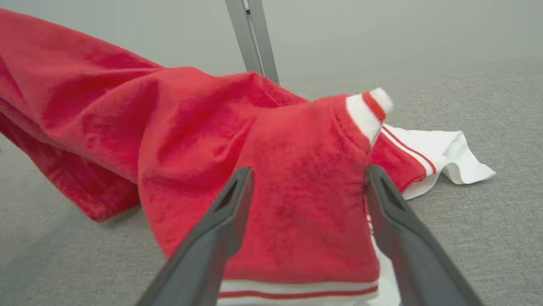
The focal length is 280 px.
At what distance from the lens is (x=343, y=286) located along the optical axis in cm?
12.8

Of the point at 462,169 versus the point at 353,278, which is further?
the point at 462,169

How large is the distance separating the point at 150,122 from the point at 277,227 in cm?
10.8

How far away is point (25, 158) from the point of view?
40.2cm

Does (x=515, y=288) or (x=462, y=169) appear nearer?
(x=515, y=288)

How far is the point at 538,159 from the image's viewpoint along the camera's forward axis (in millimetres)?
201

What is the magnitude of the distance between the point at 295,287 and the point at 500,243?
0.136m

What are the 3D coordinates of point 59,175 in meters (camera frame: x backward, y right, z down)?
(-0.224, -0.161, 0.017)

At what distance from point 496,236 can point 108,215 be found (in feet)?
0.972

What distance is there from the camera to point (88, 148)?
181 mm

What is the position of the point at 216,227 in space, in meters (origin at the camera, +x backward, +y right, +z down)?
(-0.082, -0.015, 0.022)

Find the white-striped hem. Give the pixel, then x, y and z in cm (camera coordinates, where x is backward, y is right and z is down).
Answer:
(299, 287), at (-13.4, 1.4, 6.6)

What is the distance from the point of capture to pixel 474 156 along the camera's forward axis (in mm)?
218

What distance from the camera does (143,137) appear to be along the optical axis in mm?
182

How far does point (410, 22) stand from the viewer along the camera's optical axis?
0.575 meters

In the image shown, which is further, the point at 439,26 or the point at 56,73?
the point at 439,26

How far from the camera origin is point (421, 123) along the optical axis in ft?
0.874

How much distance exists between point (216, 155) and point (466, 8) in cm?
65.9
